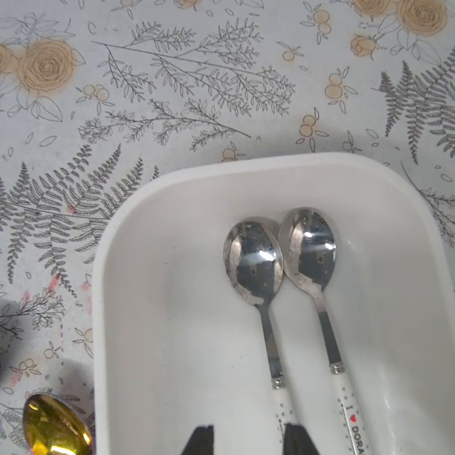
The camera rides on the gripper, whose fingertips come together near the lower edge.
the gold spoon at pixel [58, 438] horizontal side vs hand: left
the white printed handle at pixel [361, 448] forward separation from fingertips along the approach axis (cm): 5.8
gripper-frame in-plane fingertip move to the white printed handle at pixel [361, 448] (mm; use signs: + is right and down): 65, 85
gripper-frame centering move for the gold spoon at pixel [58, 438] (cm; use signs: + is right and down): -10.6, 7.1
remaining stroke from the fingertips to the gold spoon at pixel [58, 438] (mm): 53
